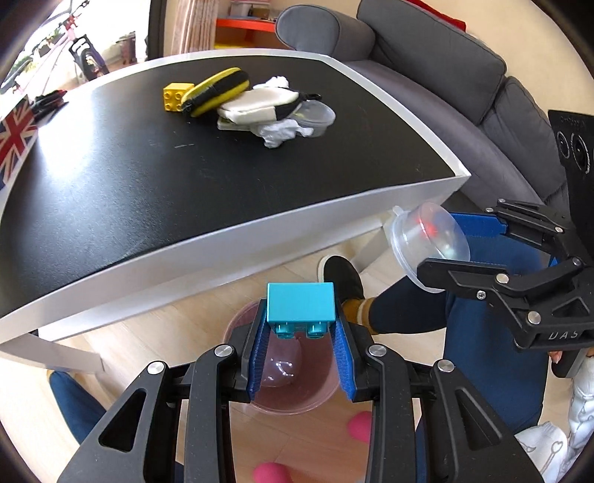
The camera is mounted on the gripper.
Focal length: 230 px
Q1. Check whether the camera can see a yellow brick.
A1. Yes

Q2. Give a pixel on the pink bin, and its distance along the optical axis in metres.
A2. (297, 375), 0.499 meters

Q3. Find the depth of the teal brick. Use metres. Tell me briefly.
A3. Maybe 0.101 meters.

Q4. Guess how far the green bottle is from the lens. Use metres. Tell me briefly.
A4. No green bottle in view, so I can't say.

